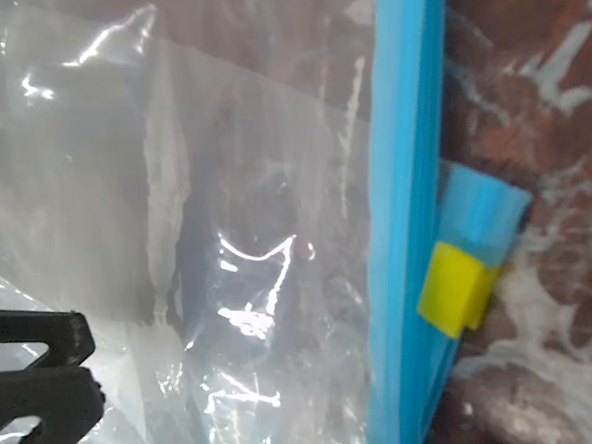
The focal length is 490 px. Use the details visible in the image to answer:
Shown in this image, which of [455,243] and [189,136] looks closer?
[455,243]

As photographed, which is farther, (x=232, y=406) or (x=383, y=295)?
(x=232, y=406)

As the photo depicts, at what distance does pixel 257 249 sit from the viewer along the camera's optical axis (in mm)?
135

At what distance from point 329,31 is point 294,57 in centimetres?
1.2

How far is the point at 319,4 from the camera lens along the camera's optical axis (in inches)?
4.37

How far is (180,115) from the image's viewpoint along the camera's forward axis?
0.156 m

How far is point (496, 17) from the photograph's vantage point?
0.270 ft

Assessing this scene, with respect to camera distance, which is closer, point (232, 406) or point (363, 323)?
point (363, 323)

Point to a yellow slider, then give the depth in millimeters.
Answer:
(454, 287), 85 millimeters

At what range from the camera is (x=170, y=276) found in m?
0.171

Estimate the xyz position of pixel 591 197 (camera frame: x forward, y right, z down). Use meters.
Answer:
(0.073, 0.045, -0.003)

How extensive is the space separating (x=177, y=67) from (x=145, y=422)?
5.23 inches

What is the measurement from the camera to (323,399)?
0.395 ft

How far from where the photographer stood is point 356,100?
106 millimetres

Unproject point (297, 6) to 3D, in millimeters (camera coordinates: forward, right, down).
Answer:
(116, 1, -45)

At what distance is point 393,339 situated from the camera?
9.3cm

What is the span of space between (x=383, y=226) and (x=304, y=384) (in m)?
0.051
